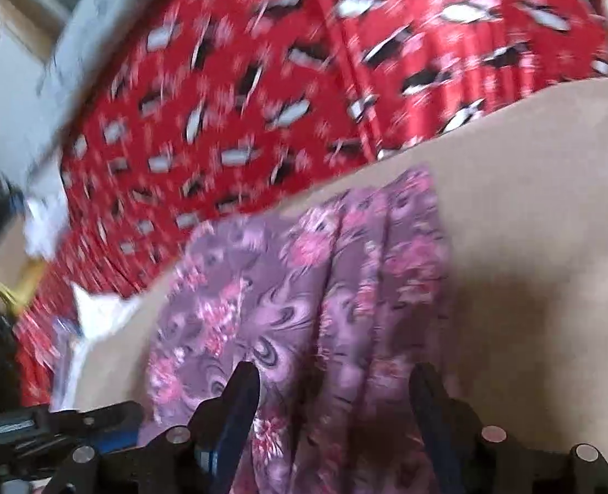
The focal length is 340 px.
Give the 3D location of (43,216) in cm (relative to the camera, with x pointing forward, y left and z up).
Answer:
(63.3, 62.3, 8.9)

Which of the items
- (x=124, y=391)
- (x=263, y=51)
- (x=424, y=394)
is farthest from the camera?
(x=124, y=391)

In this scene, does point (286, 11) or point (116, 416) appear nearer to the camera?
point (116, 416)

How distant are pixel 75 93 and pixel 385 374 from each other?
1.431 ft

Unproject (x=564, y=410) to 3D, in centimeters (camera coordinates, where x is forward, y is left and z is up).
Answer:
(9.8, -10.8, -6.6)

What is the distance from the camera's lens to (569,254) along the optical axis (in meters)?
0.132

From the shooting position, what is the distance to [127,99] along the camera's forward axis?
0.339 meters

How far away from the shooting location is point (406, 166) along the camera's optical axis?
262 millimetres

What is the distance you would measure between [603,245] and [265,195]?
14.56 inches

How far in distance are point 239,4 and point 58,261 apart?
0.755 meters

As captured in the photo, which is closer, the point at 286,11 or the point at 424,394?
the point at 424,394

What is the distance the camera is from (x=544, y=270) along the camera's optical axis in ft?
0.454

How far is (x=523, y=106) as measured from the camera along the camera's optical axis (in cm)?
20.9

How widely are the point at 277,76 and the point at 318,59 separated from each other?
0.044 metres

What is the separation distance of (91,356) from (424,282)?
0.654 metres

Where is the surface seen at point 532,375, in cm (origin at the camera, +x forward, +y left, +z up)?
(11.7, -10.0, -5.5)

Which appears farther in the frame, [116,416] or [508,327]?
[116,416]

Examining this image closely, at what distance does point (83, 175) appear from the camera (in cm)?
44.0

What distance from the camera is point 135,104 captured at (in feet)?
1.132

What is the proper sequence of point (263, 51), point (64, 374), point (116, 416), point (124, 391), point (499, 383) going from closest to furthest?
point (499, 383) < point (116, 416) < point (263, 51) < point (124, 391) < point (64, 374)

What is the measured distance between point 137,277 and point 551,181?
680 millimetres

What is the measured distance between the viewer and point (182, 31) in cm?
27.5

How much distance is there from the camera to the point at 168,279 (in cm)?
43.1
